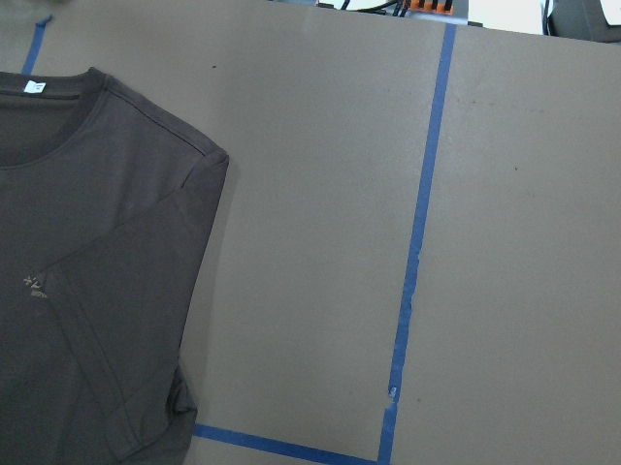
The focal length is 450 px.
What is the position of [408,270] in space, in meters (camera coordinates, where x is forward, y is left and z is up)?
(0.384, -0.083, -0.034)

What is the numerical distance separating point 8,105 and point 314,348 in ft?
1.235

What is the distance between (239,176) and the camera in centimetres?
41.0

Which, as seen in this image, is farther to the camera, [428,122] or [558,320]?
[428,122]

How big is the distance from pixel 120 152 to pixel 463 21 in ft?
1.298

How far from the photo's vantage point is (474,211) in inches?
15.42

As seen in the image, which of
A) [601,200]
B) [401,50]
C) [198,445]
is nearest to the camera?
[198,445]

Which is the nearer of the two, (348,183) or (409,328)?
(409,328)

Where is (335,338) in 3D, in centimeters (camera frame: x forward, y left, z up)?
(37.5, -2.0, -9.0)

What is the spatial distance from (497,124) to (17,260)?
1.476ft

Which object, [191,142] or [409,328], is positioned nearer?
[409,328]

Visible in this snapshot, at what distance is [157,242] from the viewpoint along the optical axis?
1.310 feet

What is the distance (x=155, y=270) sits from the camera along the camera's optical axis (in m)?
0.394

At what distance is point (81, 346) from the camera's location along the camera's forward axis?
1.257ft

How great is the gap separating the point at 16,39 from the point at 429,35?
41.2cm

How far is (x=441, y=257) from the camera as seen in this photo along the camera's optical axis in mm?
385

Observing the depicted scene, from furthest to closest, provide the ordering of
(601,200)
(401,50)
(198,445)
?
1. (401,50)
2. (601,200)
3. (198,445)

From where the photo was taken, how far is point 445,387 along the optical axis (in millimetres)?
362

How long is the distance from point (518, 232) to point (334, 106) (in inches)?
7.85

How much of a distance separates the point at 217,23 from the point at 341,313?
1.005 ft

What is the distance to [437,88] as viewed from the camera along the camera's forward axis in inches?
16.43

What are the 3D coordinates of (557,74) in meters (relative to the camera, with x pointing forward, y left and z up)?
(0.414, -0.227, 0.146)

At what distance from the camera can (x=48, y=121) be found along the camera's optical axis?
430 millimetres
